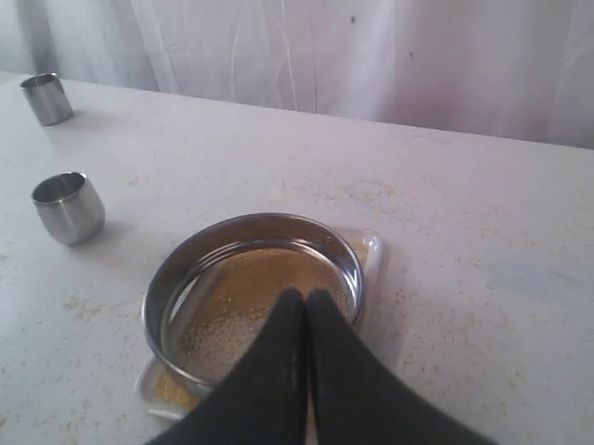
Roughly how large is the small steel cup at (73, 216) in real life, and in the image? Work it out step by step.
Actual span ≈ 9.2 cm
Endpoints: (54, 176), (85, 239)
Span in the image = √((85 − 54)² + (239 − 176)²) = 70 px
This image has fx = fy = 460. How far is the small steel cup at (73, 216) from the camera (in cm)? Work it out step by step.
Depth = focal length × actual span / span in the image = 460 × 9.2 / 70 = 60.5 cm
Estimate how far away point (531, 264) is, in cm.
48.5
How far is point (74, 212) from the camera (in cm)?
57.8
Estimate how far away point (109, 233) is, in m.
0.62
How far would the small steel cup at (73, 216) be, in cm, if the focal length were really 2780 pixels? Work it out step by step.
Depth = focal length × actual span / span in the image = 2780 × 9.2 / 70 = 365.4 cm
